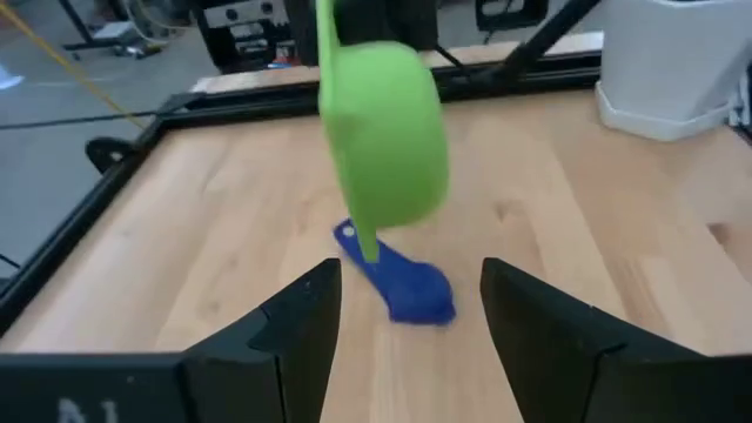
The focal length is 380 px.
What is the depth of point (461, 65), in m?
0.537
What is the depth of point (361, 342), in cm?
29.1
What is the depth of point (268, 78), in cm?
64.3
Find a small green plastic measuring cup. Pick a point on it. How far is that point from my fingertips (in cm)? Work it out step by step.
Where the fingertips would meet: at (414, 282), depth ≈ 11.0 cm
Small green plastic measuring cup: at (380, 103), depth ≈ 10.1 cm
Ahead = object depth - fingertip depth = 10.1 - 11.0 = -0.9 cm
Right of the fingertips ≈ -1.0 cm
Down from the fingertips ≈ -4.9 cm
Total distance = √(ahead² + right² + down²) = √((-0.9)² + (-1.0)² + (-4.9)²) = 5.1 cm
